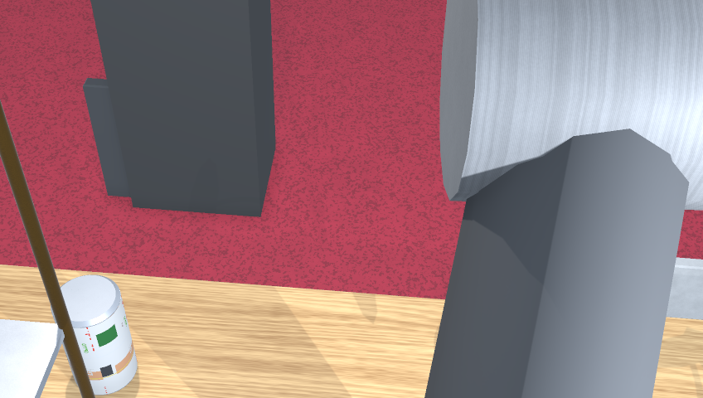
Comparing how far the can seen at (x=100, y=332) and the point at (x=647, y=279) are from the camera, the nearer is the point at (x=647, y=279).
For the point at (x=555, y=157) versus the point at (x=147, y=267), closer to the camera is the point at (x=555, y=157).
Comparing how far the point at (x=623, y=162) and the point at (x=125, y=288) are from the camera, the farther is the point at (x=125, y=288).
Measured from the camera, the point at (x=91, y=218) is 233.6cm away.
